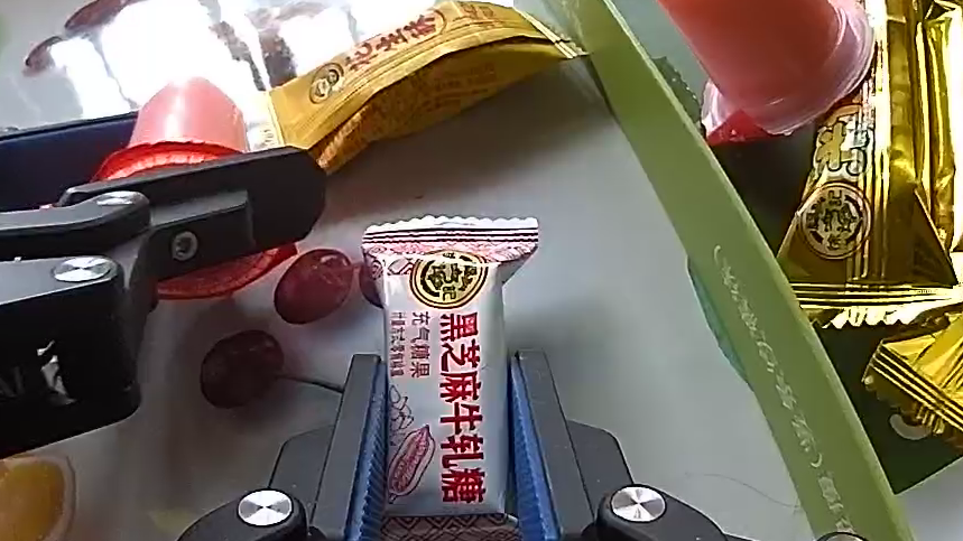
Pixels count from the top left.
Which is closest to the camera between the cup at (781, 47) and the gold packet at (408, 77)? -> The cup, it seems.
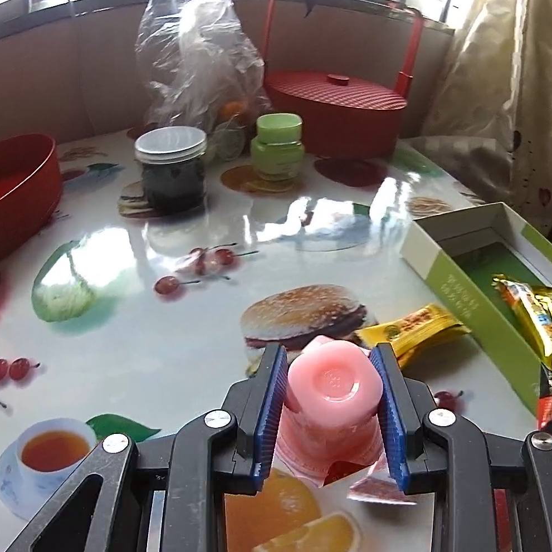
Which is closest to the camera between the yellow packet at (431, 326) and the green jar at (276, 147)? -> The yellow packet, it seems.
